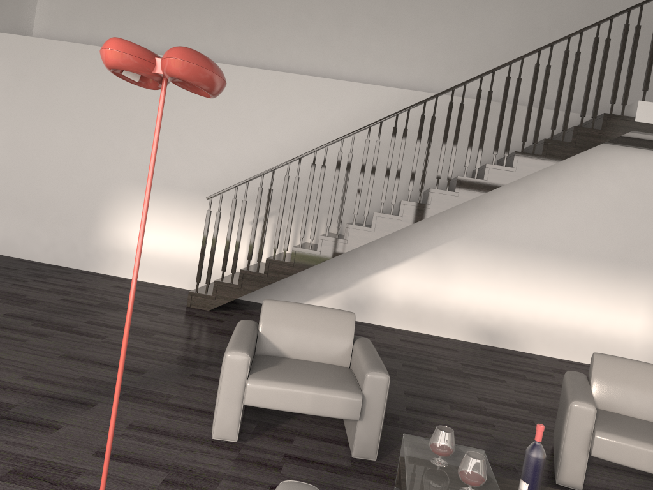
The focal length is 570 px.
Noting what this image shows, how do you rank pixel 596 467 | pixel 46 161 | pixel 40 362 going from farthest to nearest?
pixel 46 161, pixel 40 362, pixel 596 467

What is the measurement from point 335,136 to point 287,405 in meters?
4.67

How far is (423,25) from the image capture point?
26.5ft

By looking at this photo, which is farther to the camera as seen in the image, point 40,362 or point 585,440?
point 40,362

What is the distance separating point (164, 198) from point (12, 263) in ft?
6.89

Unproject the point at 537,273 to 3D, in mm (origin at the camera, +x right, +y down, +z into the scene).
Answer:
(2602, 620, 6978)

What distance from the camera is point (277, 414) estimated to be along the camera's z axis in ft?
12.2

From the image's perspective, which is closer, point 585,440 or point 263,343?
point 585,440

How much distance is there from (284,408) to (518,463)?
1.60m

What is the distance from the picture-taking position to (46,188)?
7673 millimetres

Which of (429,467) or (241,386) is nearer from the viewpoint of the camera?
(429,467)

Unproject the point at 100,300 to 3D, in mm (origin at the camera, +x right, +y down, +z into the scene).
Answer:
(-2422, 832, 6055)

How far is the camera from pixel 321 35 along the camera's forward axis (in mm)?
8230

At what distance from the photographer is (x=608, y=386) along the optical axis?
3.74 metres

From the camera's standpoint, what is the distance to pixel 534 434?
13.6 feet

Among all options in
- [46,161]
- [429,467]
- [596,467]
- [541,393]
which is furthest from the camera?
[46,161]

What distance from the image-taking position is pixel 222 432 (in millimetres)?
3128

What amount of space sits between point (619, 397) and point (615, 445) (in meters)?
0.68

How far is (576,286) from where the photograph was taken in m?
6.93

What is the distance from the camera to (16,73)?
7.69m

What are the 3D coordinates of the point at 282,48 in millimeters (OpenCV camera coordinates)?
(-650, -2557, 8293)

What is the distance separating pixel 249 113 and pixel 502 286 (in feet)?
12.8

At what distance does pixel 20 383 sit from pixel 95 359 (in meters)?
0.70
